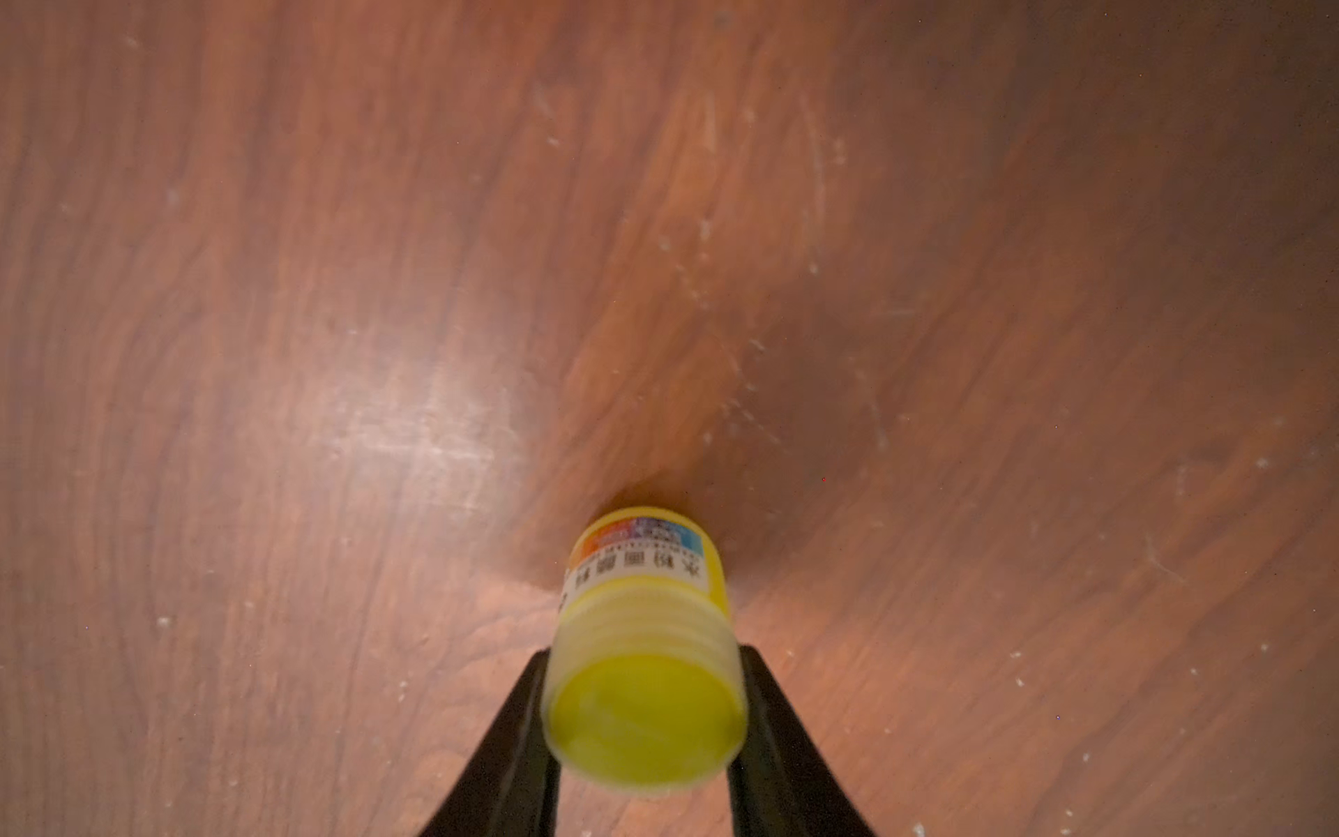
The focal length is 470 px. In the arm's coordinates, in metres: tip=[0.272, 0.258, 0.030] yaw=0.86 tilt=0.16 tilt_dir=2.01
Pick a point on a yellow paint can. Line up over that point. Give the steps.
Yellow paint can: pixel (646, 651)
Spot straight below the gripper: (653, 681)
Gap right in the picture ≈ -0.002 m
Gap up in the picture ≈ 0.024 m
Picture right, in the arm's axes = (cos(yaw), sin(yaw)) = (cos(0.86), sin(0.86)) = (0.652, 0.758)
Picture up, in the arm's axes = (-sin(yaw), cos(yaw)) = (-0.758, 0.652)
Move = gap right × picture right + gap up × picture up = -0.002 × (0.652, 0.758) + 0.024 × (-0.758, 0.652) = (-0.019, 0.014) m
Goal = tip + move = (0.272, 0.258) + (-0.019, 0.014) = (0.253, 0.272) m
Distance to move = √((-0.019)² + 0.014²) = 0.024 m
Lined up before moving (within 0.02 m)? 0.024 ≥ 0.02, so no
